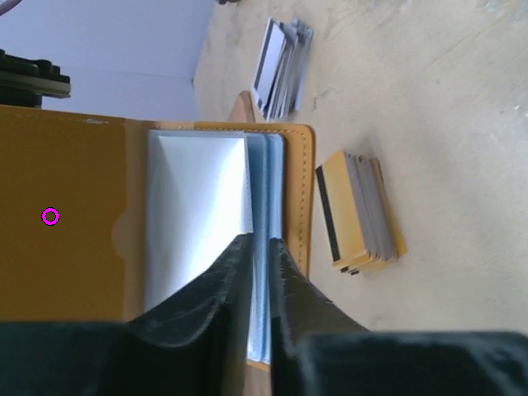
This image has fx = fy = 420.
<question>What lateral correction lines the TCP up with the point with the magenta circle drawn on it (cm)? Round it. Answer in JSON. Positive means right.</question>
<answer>{"right_cm": -8}</answer>
